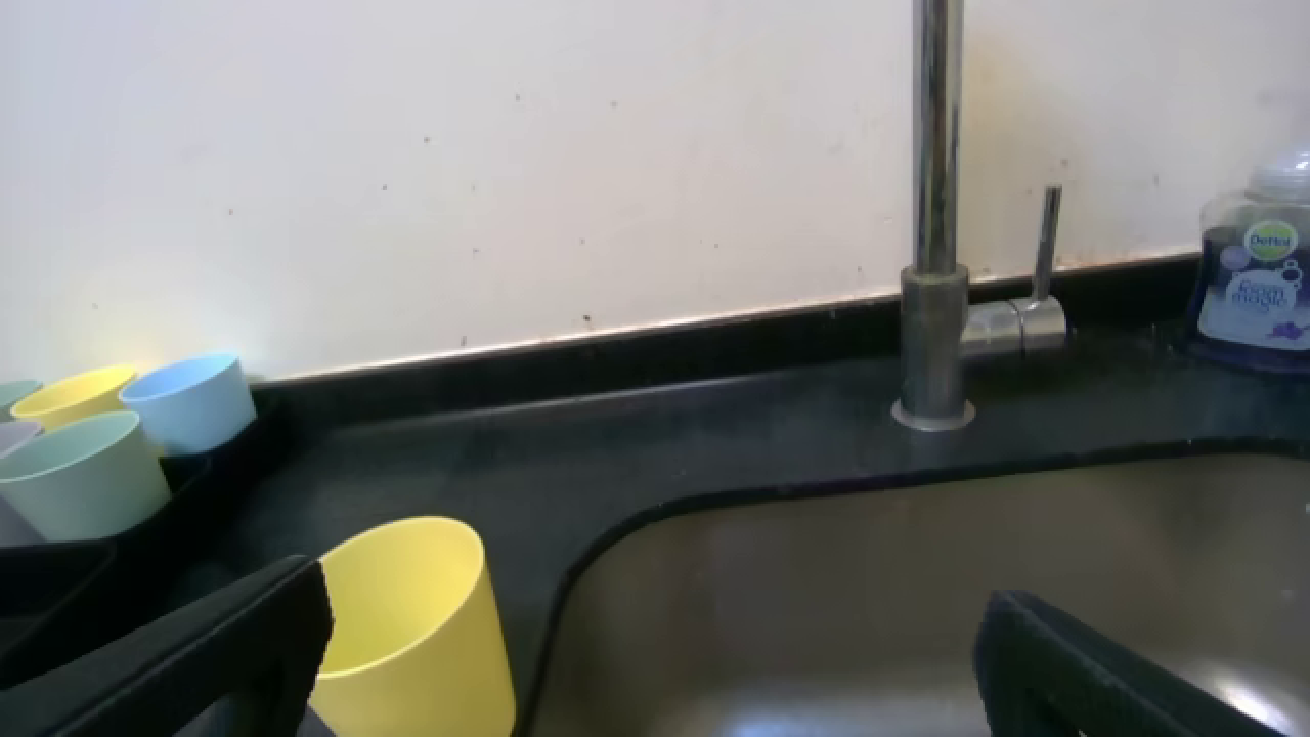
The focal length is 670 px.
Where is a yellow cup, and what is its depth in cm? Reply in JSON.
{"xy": [416, 664], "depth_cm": 21.0}
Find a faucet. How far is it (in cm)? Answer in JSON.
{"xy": [952, 330], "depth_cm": 36.8}
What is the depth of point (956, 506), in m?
0.36
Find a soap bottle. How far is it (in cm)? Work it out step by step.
Location: (1249, 314)
Opposite edges: (1248, 187), (1248, 365)
Size in the image = 365 - 187 = 178 px
Actual size ≈ 10.5 cm
Distance = focal length · actual size / size in the image = 670 · 10.5 / 178 = 39.5 cm
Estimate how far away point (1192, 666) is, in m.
0.39
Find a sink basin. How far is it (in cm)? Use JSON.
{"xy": [770, 621], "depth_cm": 39.9}
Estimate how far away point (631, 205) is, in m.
0.46
